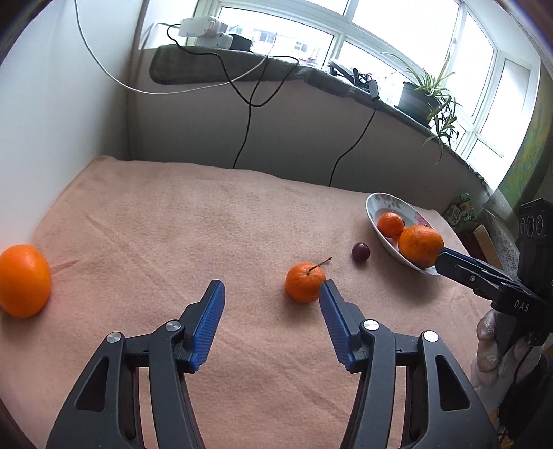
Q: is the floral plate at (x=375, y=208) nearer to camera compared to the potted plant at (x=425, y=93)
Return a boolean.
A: True
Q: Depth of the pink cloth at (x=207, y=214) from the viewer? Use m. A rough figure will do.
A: 0.24 meters.
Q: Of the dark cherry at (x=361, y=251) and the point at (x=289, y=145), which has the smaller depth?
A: The dark cherry at (x=361, y=251).
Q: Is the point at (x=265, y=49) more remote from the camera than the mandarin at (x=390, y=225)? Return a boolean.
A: True
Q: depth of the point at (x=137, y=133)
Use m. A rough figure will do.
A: 0.37 meters.
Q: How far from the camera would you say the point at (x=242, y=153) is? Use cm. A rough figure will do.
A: 44 centimeters.
